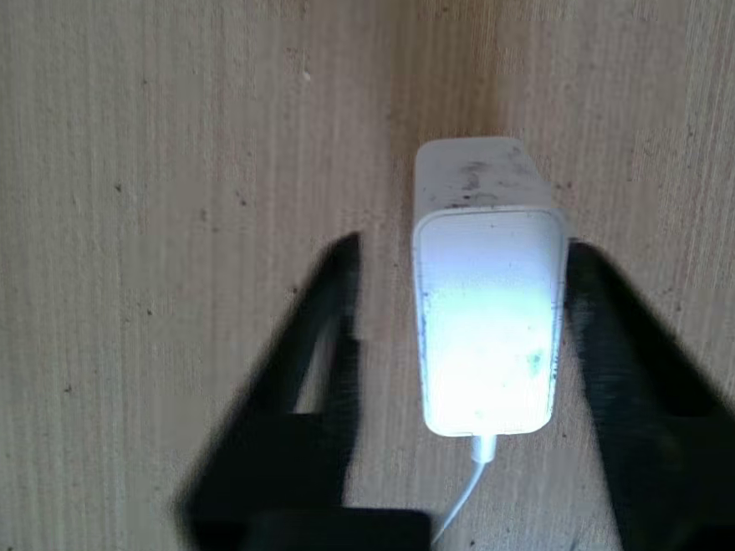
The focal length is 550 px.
The depth of the spot at pixel (301, 8) is 0.145 m.
distance from the spot at pixel (301, 8) to the white adapter at (485, 302) is roughly 0.096 m
Between the spot at pixel (638, 108) and the white adapter at (485, 302), the nearer to the camera turns out to be the white adapter at (485, 302).
Between the spot at pixel (483, 379) and the spot at pixel (191, 328), the object deeper in the scene is the spot at pixel (191, 328).
The range from the camera to the spot at pixel (316, 478) is 0.074 m.
The direct distance between the spot at pixel (316, 478) and the spot at pixel (191, 328) works out to 0.105 m.
Taking depth into account, the spot at pixel (608, 216) and the spot at pixel (638, 108) are 0.031 m apart.
